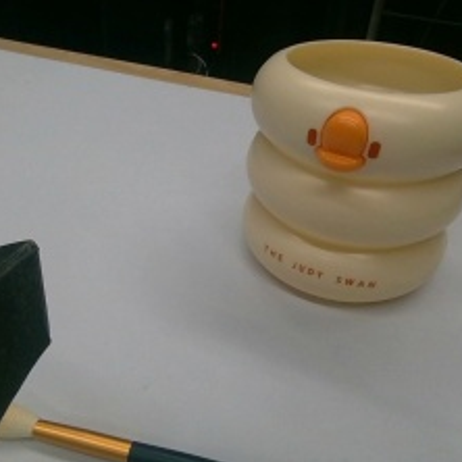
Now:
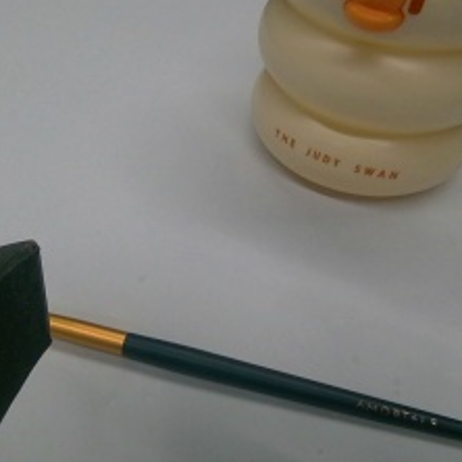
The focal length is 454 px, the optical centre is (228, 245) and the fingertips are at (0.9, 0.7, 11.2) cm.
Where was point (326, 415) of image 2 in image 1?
out of view
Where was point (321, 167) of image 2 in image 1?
[307, 278]
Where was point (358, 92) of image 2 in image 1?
[334, 217]
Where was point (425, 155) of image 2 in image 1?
[399, 265]
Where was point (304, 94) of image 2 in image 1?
[288, 217]
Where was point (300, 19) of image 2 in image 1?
[281, 156]
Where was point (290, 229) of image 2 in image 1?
[281, 336]
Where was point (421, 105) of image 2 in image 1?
[389, 225]
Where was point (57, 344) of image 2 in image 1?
[64, 453]
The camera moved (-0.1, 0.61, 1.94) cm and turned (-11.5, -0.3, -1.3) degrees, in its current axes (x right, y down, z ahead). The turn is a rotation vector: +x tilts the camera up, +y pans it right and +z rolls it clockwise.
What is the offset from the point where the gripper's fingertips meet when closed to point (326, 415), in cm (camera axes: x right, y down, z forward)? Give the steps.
In image 1: out of view, so can't triangulate
Depth by eye ≈ 13.4 cm
Right of the camera = (x − centre x) × depth ÷ focal length = (326 − 228) × 13.4 ÷ 454 = 2.9 cm
Down from the camera = (y − centre y) × depth ÷ focal length = (415 − 245) × 13.4 ÷ 454 = 5.0 cm
From the fingertips = (right, down, depth) − fingertips = (2.9, 5.0, 13.4) − (0.9, 0.7, 11.2) = (2.0, 4.3, 2.2) cm
If I closed now, would that point be between the fingertips? no
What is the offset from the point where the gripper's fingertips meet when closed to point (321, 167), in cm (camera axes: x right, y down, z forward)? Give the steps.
In image 1: (307, 278)
Lens distortion: small
Corrected for the turn = (307, 278) rotated by (11.5, 0.3, 1.3) degrees = (310, 188)
Parallax in y = 188 − 167 = 21 px
Pixels from centre = 188 − 245 = -57 px
Depth = (focal length × move down − pixels from centre × move ahead) ÷ parallax = (454 × 0.61 − (-57) × 1.94) ÷ 21 = (276.94 − (-110.58)) ÷ 21 = 387.52 ÷ 21 = 18.5 cm
Right of the camera = (x − centre x) × depth ÷ focal length = (321 − 228) × 18.5 ÷ 454 = 3.8 cm
Down from the camera = (y − centre y) × depth ÷ focal length = (167 − 245) × 18.5 ÷ 454 = -3.2 cm
From the fingertips = (right, down, depth) − fingertips = (3.8, -3.2, 18.5) − (0.9, 0.7, 11.2) = (2.9, -3.9, 7.3) cm
If I closed now, would that point be between the fingertips? no
